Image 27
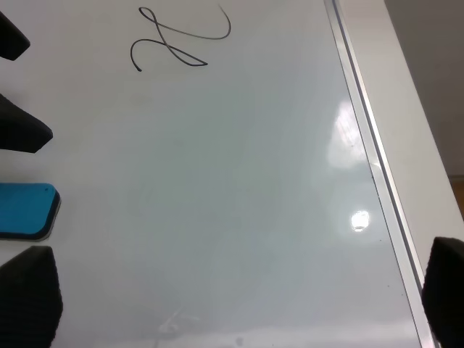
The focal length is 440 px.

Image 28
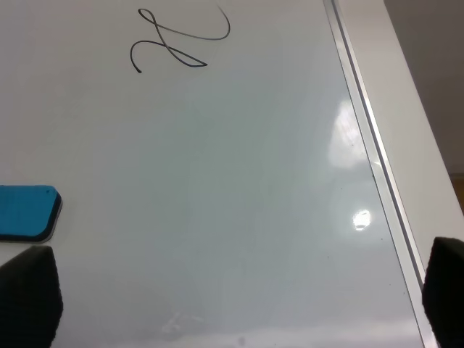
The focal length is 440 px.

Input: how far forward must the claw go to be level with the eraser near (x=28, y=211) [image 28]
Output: 0.28 m
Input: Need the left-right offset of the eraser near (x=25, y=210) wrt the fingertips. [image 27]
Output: Left: 0.19 m
